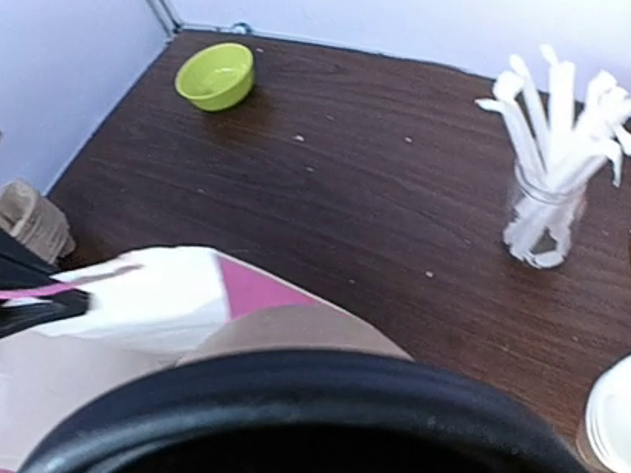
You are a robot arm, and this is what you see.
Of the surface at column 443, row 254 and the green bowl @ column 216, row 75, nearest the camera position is the surface at column 443, row 254.
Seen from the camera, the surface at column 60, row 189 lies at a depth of 73.8 cm.
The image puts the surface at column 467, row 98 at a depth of 62.0 cm.
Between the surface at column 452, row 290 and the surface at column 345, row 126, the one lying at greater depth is the surface at column 345, row 126.
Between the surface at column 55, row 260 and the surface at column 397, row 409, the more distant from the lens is the surface at column 55, row 260.
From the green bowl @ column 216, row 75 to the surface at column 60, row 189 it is 29.8 cm.
